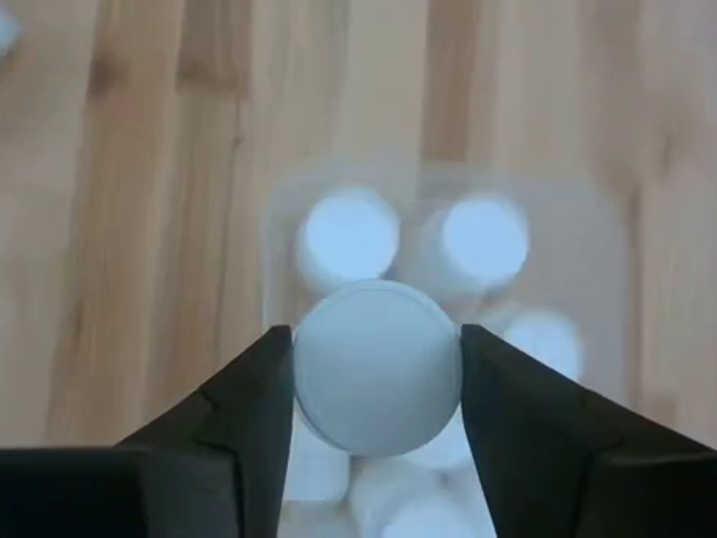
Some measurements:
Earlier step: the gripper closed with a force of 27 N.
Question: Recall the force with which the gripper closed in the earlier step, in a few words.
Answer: 27 N

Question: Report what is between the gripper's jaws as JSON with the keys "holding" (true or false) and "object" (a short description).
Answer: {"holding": true, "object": "white round-topped object"}

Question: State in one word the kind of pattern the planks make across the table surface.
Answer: Stripes

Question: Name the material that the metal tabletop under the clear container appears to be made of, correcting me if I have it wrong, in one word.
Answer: Wood

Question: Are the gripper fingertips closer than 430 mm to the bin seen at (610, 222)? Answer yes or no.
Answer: yes

